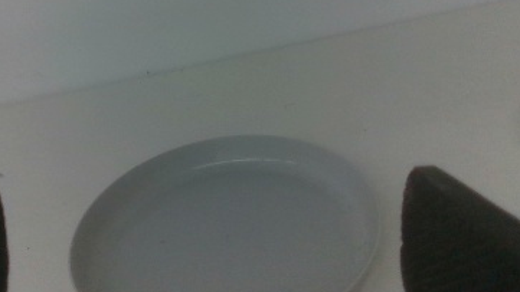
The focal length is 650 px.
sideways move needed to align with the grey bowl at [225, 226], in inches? Roughly 0.9 inches right.
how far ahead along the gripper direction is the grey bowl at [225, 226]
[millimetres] Approx. 252 millimetres.
